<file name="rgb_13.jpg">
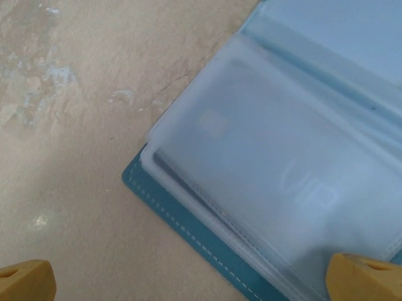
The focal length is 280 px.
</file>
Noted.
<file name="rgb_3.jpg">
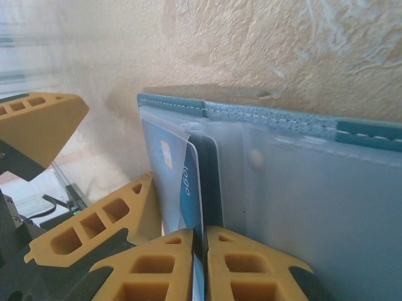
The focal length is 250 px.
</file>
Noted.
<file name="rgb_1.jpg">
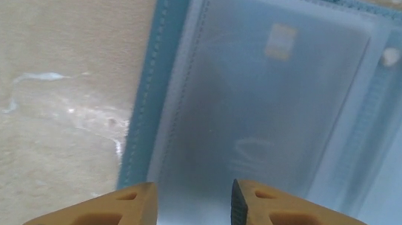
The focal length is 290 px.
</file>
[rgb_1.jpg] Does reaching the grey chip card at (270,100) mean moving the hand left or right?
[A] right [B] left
A
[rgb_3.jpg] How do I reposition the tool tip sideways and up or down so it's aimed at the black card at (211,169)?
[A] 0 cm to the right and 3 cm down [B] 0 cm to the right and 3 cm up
B
